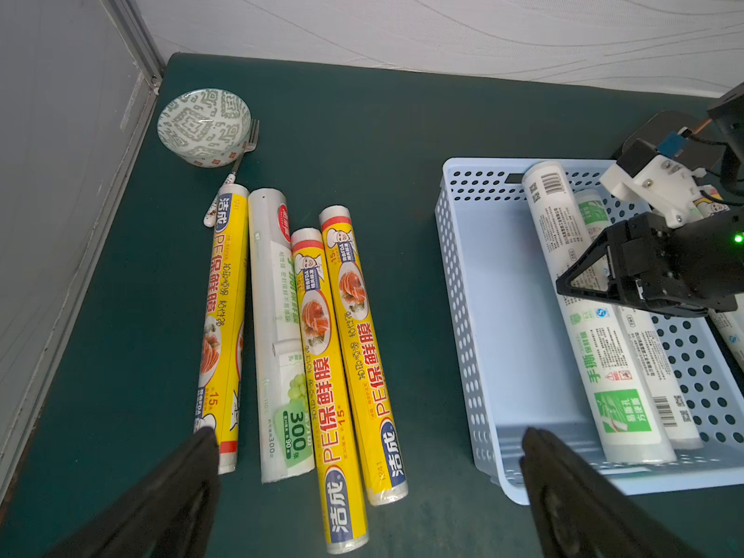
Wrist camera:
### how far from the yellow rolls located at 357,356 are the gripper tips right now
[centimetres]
23.3

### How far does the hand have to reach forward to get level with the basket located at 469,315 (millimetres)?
194

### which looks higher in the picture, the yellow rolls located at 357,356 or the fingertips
the yellow rolls located at 357,356

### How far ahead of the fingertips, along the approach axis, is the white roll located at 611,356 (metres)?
0.177

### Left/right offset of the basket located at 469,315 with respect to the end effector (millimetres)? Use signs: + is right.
92

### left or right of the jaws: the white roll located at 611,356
right

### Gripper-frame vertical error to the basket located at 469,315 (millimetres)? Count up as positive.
-88

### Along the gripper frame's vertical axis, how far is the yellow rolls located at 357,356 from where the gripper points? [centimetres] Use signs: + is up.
-13.4

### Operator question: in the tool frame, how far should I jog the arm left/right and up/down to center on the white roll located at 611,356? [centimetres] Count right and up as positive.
[23.4, -12.4]

